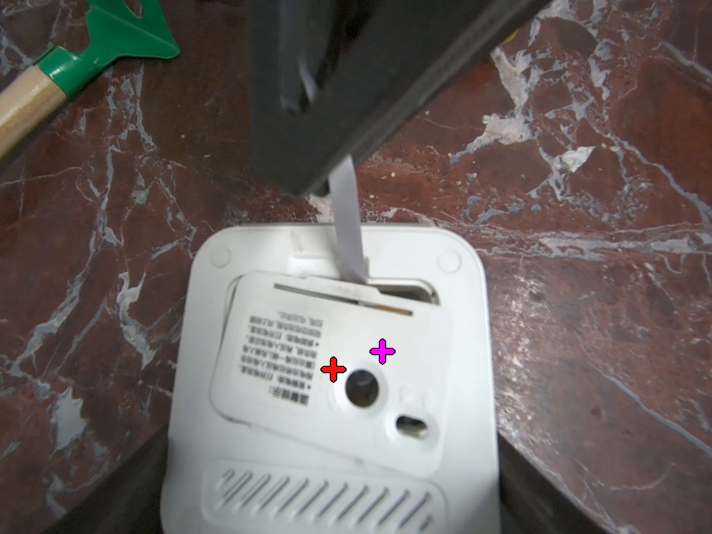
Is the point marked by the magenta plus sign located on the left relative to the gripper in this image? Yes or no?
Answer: No.
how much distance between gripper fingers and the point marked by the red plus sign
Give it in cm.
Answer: 3.2cm in a straight line.
